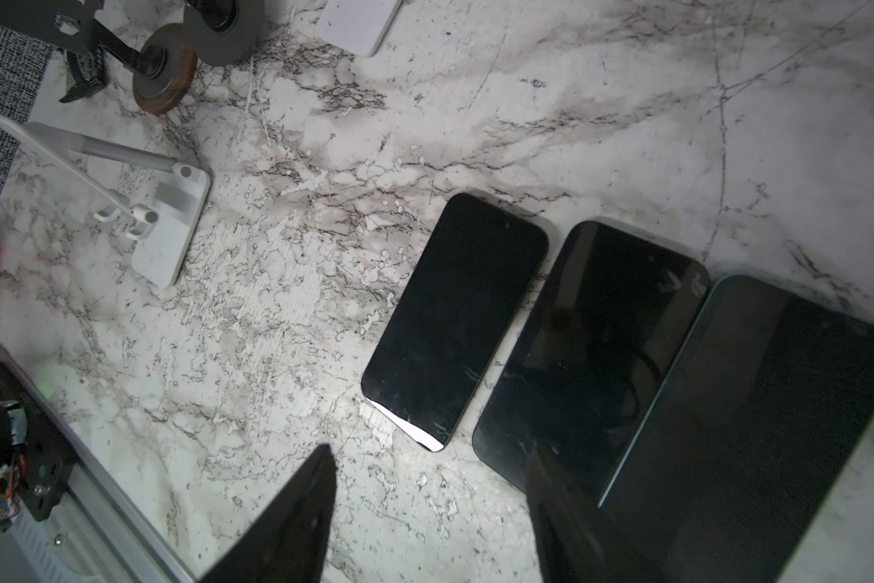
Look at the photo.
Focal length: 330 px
hand lateral shift for the phone at x=483, y=254: right: 0.036 metres
sideways and up-down end effector shift to the round-based stand at x=159, y=93: left: 0.275 metres; up: 0.093 metres
the white stand at x=176, y=221 lateral displacement relative to the gripper: left: 0.235 metres
